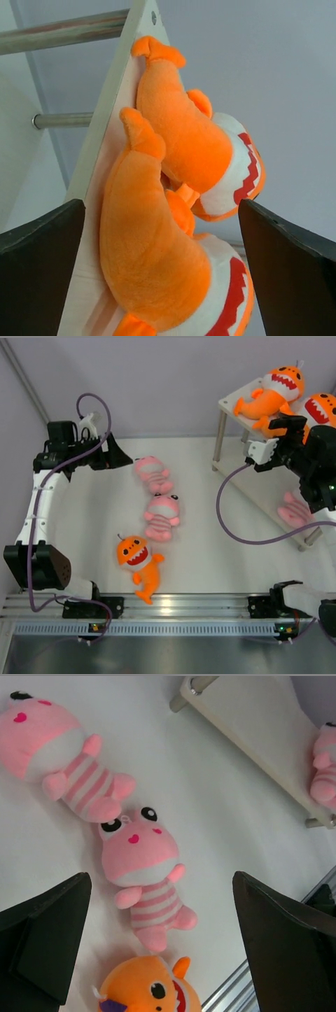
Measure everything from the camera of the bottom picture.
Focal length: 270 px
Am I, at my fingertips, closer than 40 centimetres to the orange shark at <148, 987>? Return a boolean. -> true
